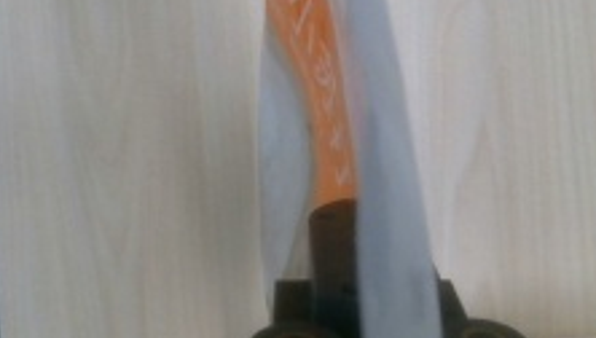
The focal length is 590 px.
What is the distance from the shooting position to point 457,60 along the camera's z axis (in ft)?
1.039

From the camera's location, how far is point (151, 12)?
301mm

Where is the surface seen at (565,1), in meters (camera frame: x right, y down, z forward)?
(0.146, -0.091, 0.323)

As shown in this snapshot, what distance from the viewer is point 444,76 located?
0.316 metres

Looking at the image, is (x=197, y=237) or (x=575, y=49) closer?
(x=197, y=237)

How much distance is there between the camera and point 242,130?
30.4cm

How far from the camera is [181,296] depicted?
0.300m

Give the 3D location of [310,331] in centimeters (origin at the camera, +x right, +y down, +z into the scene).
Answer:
(0.2, 2.2, 7.8)

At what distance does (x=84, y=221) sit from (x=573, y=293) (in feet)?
0.879

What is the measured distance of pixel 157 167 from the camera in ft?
0.984

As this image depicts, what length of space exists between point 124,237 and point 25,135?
71 mm

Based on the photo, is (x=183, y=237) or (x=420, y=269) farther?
(x=183, y=237)

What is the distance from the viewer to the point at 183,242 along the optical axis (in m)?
0.301

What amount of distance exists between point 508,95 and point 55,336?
271mm

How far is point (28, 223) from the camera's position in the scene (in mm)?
293

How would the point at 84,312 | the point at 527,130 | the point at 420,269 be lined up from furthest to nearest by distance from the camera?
the point at 527,130 > the point at 84,312 > the point at 420,269

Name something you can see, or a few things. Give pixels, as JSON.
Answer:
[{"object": "pouch", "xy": [353, 154]}]

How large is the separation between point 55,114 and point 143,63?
5.1 cm
